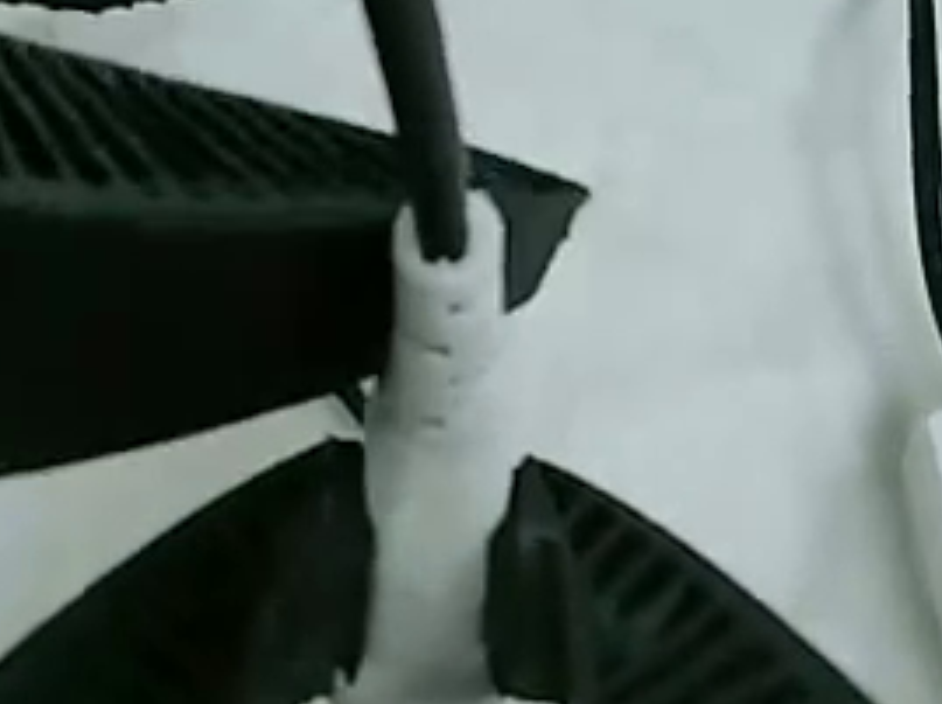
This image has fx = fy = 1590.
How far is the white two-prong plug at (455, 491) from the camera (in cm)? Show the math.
Actual size: about 1.1 cm
Edge pixels: (366, 482), (506, 497)
Size in pixels = sqrt((506 - 366)^2 + (497 - 482)^2) = 141 px
Depth = focal length * actual size / size in pixels = 1590 * 1.1 / 141 = 12.4 cm
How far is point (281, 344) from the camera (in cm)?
11.3
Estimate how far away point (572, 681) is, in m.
0.106
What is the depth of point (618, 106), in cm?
31.2
